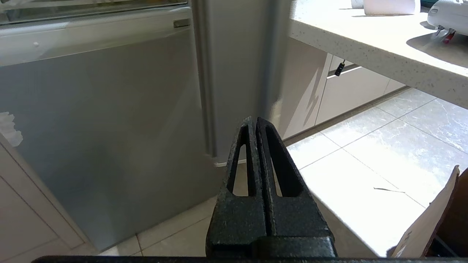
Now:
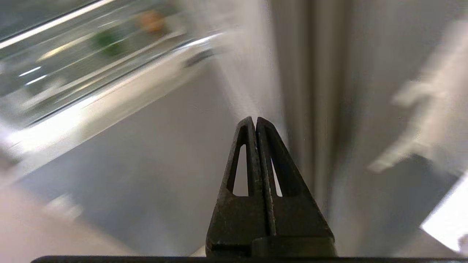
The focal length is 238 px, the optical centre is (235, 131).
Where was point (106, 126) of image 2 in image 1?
[77, 54]
